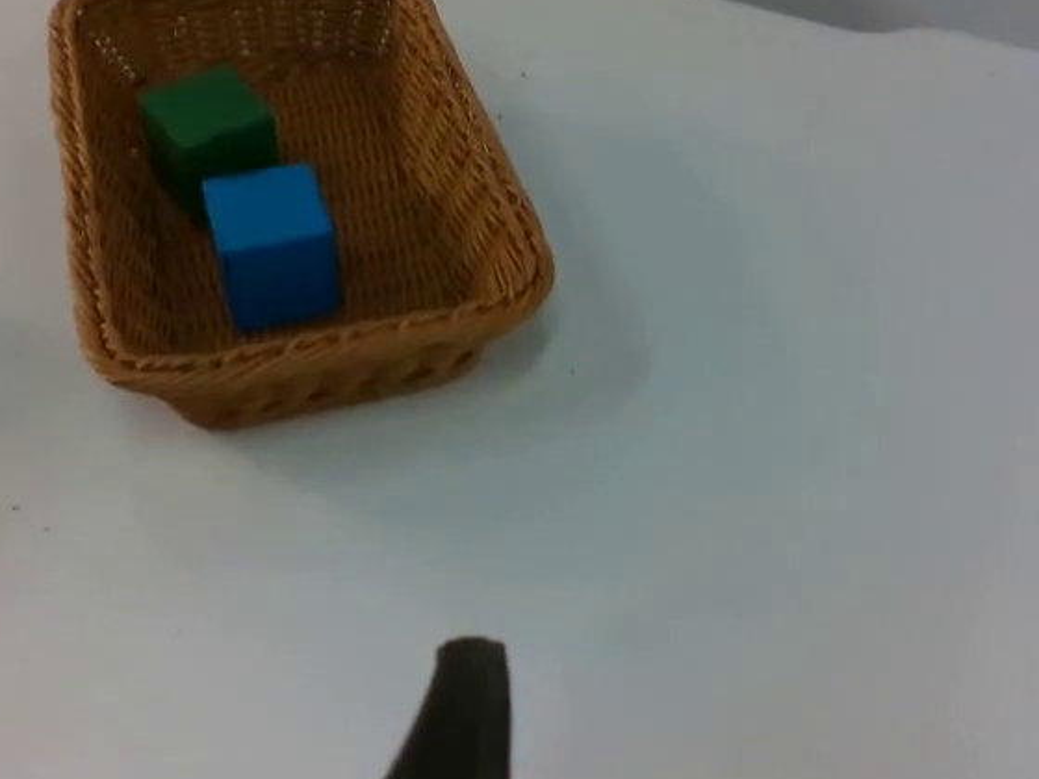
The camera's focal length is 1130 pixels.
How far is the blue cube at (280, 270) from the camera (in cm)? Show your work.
Actual span ≈ 7.1 cm
Edge pixels: (260, 171), (292, 324)
Span in the image = √((292 − 260)² + (324 − 171)²) = 156 px
Distance from the camera = focal length × actual span ÷ span in the image = 1130 × 7.1 ÷ 156 = 51.4 cm
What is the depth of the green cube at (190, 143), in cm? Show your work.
Actual span ≈ 6.4 cm
Edge pixels: (156, 171), (253, 94)
Span in the image = √((253 − 156)² + (171 − 94)²) = 124 px
Distance from the camera = focal length × actual span ÷ span in the image = 1130 × 6.4 ÷ 124 = 58.3 cm
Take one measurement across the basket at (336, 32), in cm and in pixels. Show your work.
Actual span ≈ 19.6 cm
Edge pixels: (67, 216), (505, 157)
Span in the image = √((505 − 67)² + (216 − 157)²) = 442 px
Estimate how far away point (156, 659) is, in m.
0.43
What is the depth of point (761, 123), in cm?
64.4
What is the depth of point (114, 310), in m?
0.47
